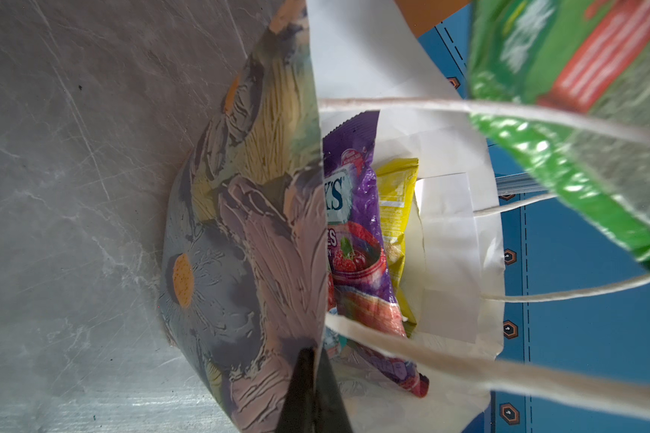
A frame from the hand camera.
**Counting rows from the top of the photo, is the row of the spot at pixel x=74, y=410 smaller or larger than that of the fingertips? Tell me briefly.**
The row number is larger for the spot at pixel x=74, y=410.

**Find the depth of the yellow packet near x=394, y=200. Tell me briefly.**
I'd say 0.230 meters.

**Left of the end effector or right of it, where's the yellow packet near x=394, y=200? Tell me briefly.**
My answer: right.

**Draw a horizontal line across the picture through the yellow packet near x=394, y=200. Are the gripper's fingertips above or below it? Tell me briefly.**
In the picture, the gripper's fingertips are below the yellow packet near x=394, y=200.

